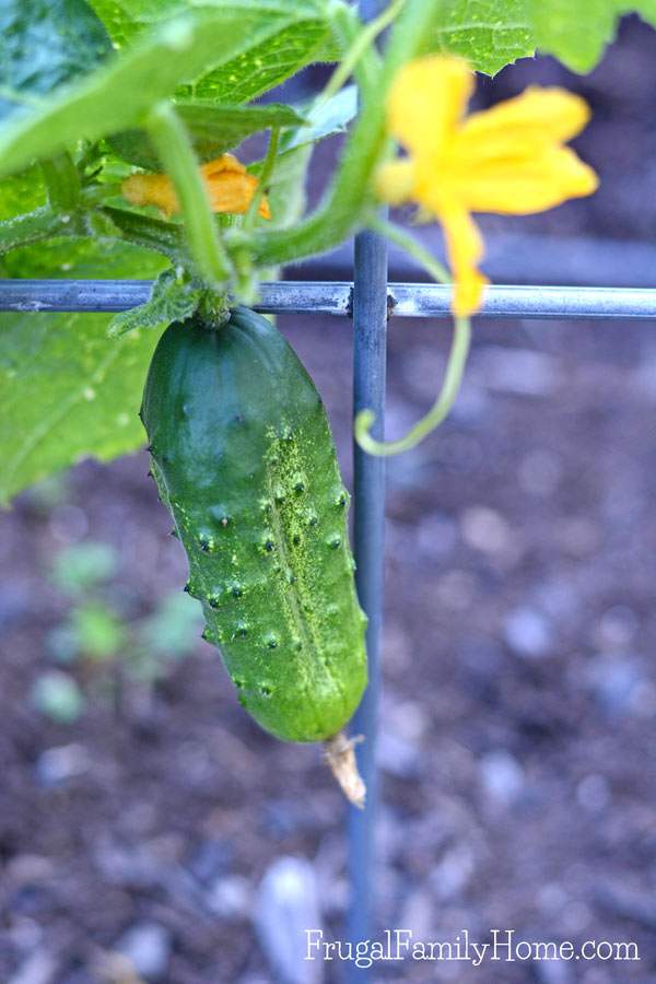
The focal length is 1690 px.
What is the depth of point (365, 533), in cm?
42.7
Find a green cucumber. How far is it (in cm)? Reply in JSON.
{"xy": [259, 520], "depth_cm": 37.5}
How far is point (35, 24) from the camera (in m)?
0.335
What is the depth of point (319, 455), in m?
0.381
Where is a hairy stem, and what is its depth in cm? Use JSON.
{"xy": [188, 192], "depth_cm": 30.6}
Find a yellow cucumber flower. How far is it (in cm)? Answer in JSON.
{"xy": [479, 157], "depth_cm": 28.3}
